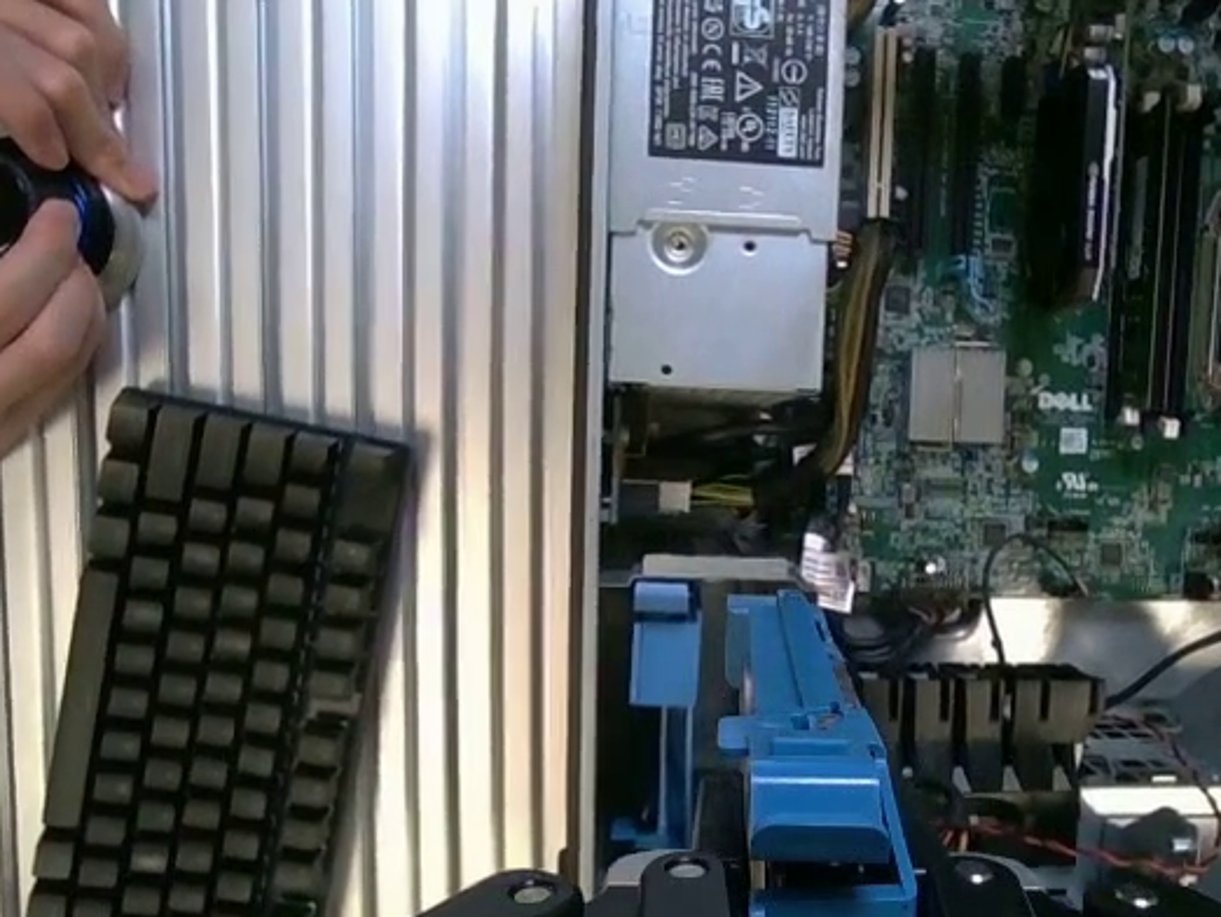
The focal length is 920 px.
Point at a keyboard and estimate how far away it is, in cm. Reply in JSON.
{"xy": [204, 698], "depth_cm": 40.1}
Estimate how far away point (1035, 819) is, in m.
0.360
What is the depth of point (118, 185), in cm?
39.4
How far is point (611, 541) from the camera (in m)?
0.325
